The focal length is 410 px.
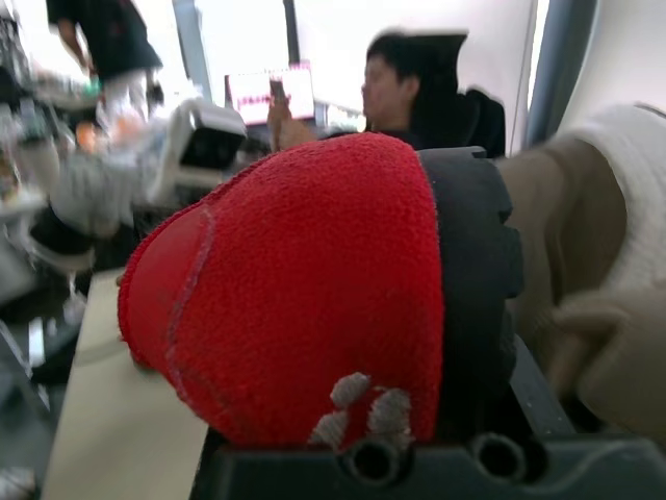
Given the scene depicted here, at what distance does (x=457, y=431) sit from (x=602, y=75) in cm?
113.2

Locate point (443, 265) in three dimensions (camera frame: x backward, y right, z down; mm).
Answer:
(-76, 21, 3)

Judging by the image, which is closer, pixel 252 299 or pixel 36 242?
pixel 252 299

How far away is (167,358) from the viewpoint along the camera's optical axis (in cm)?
7.8

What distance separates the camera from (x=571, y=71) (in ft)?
3.14

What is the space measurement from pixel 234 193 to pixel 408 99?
3.571 feet

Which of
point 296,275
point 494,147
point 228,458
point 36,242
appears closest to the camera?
point 228,458

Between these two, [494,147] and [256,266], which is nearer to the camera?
[256,266]

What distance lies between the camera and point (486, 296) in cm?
7.6

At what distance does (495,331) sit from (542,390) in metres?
0.02

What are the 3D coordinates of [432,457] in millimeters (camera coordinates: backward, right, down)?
(-54, 13, 28)

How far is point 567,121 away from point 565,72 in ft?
0.41

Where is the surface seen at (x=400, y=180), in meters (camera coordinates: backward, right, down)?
(-0.074, 0.012, -0.012)

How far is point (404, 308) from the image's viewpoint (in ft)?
0.23

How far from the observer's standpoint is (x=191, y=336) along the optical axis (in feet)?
0.24

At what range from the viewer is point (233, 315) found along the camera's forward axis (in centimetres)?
7.4

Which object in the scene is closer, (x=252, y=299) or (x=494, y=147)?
(x=252, y=299)

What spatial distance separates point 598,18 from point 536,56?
13.9cm

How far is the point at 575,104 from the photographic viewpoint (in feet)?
3.27

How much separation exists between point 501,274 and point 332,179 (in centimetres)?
3.7

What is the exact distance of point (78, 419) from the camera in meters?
0.46

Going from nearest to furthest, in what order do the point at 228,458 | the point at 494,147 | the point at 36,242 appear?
the point at 228,458
the point at 36,242
the point at 494,147

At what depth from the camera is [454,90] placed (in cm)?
107.1
